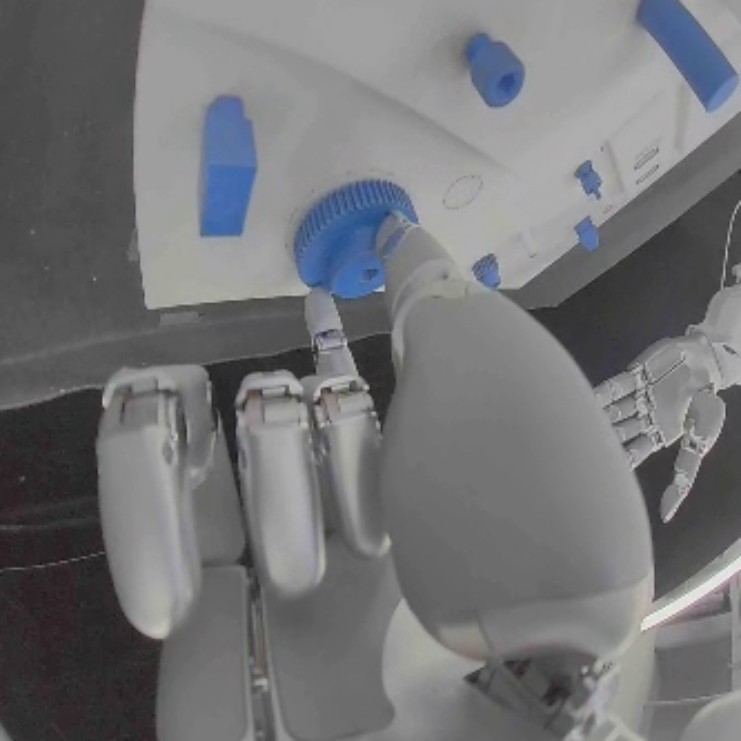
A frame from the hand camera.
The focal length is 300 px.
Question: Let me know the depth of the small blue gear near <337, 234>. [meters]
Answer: Maybe 0.127m.

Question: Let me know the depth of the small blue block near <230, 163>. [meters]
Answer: Maybe 0.058m.

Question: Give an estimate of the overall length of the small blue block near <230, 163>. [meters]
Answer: Roughly 0.033m.

